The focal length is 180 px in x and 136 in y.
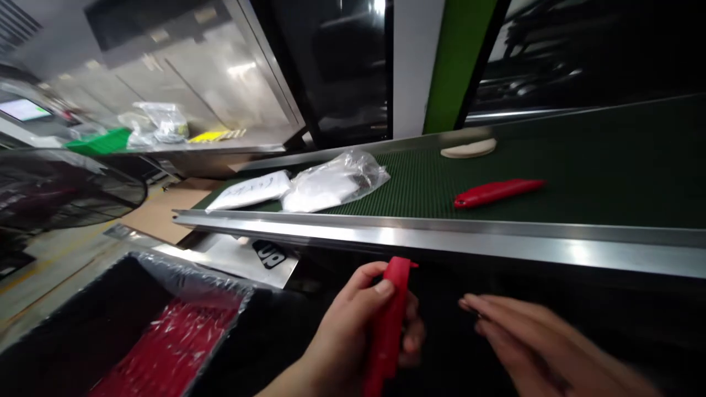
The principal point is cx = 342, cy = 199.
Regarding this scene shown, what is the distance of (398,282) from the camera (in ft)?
0.509

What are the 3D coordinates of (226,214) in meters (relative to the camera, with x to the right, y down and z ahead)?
(-0.299, 0.051, 0.453)

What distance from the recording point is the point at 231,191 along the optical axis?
0.531m

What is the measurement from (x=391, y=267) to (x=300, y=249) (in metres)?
0.344

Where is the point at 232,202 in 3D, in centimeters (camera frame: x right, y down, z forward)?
(-29.6, 0.9, 47.4)

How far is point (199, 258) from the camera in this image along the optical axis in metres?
0.694

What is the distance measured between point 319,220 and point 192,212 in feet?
1.693

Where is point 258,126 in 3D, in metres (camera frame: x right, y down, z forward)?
(-0.285, -0.330, 0.595)

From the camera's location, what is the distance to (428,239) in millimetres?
253

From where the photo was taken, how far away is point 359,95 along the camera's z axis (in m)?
1.041

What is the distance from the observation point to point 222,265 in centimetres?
64.4

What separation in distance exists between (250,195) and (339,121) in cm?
62.9

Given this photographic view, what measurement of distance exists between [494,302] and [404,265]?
0.068 meters

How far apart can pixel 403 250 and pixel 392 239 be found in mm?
35

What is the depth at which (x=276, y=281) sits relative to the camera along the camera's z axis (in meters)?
0.547

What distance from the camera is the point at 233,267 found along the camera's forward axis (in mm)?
626

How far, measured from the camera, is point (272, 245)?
0.644m

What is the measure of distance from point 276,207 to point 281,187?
7.7 cm
